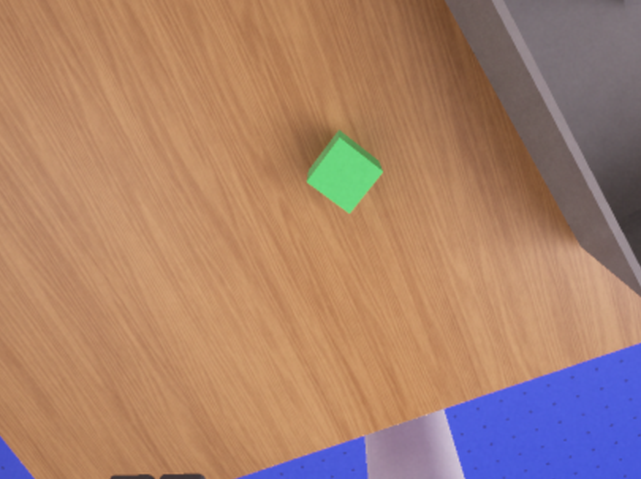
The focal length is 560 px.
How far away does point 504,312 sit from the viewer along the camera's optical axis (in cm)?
37.9

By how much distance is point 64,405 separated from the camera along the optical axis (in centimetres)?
41.1

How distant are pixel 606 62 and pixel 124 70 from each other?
27.5 cm

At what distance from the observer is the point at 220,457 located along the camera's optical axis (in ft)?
1.391

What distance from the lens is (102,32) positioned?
1.076ft

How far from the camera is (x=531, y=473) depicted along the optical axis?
1.353 metres

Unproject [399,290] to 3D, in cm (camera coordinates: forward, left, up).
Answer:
(37.5, -5.3, -3.5)

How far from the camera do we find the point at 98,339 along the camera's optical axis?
392 mm

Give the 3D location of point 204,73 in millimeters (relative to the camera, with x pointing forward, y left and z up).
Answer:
(334, 66, 94)

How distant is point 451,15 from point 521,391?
3.737ft

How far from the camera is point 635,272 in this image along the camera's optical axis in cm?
27.4

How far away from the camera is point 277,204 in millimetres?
358

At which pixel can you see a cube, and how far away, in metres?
(344, 171), 0.319 metres
